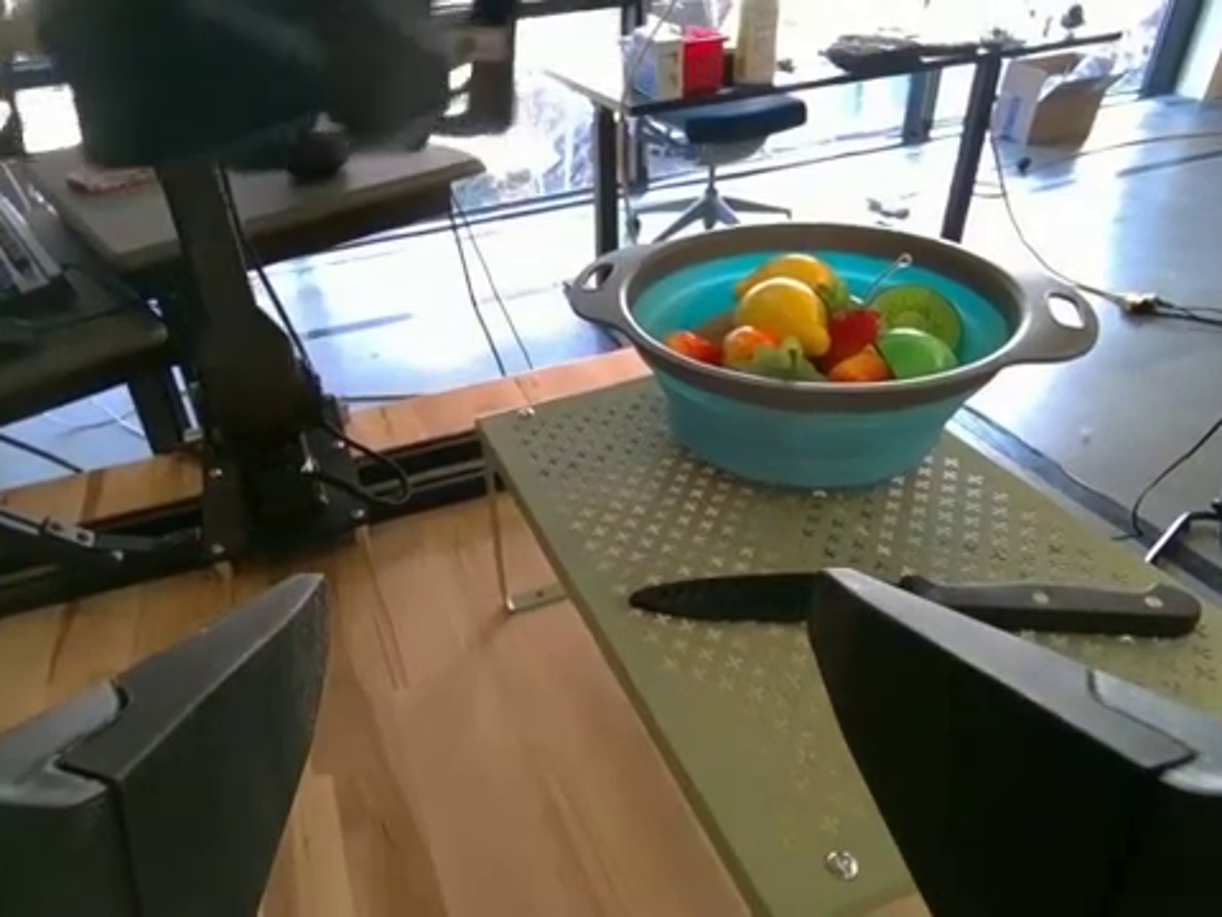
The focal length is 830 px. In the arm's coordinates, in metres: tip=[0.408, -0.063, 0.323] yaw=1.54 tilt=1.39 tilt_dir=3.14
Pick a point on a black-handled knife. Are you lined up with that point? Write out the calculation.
Black-handled knife: pixel (1073, 610)
Going straight down, the gripper lands: below the picture
Offset right in the picture: about 0.190 m
Offset up in the picture: about 0.162 m
Picture right, in the arm's axes = (cos(yaw), sin(yaw)) = (cos(1.54), sin(1.54)) = (0.031, 1.000)
Picture up, in the arm's axes = (-sin(yaw), cos(yaw)) = (-1.000, 0.031)
Move = offset right * picture right + offset up * picture up = 0.190 * (0.031, 1.000) + 0.162 * (-1.000, 0.031) = (-0.156, 0.195) m
New position = tip + move = (0.408, -0.063) + (-0.156, 0.195) = (0.252, 0.132) m
Distance to move = sqrt((-0.156)^2 + 0.195^2) = 0.250 m
Lined up (within 0.02 m)? 0.250 >= 0.02, so no
